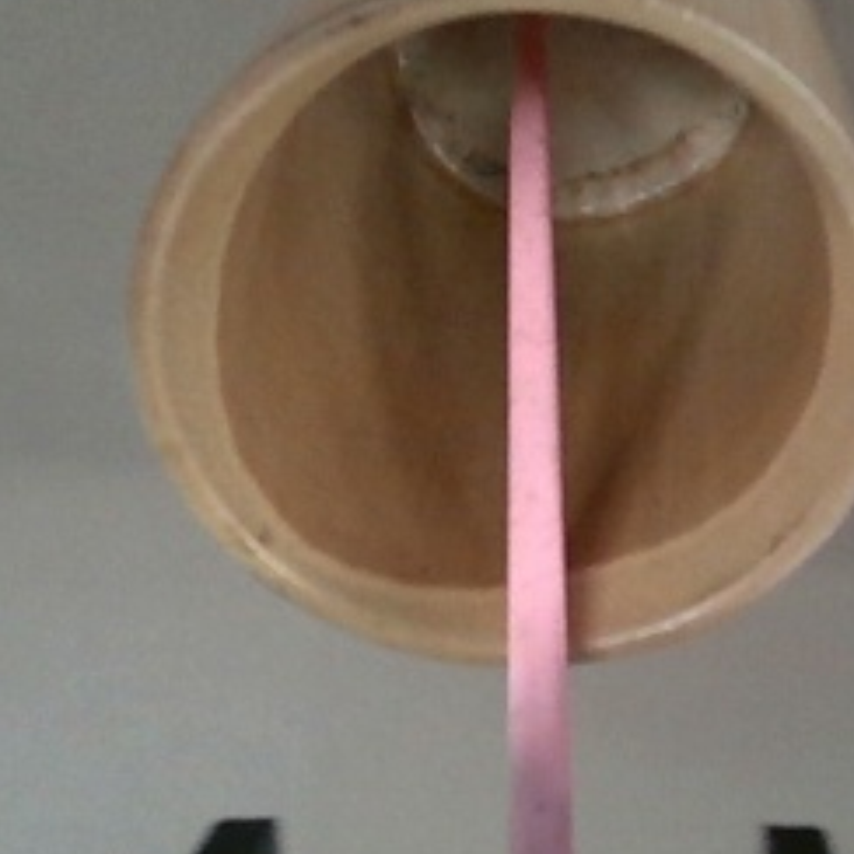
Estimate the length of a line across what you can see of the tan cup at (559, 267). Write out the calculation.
Physical size ≈ 7.4 cm
Edge pixels: (281, 35), (845, 506)
Apparent size = sqrt((845 - 281)^2 + (506 - 35)^2) = 735 px
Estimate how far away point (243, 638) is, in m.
0.327
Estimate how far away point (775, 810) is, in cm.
35.1
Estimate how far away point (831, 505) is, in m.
0.145
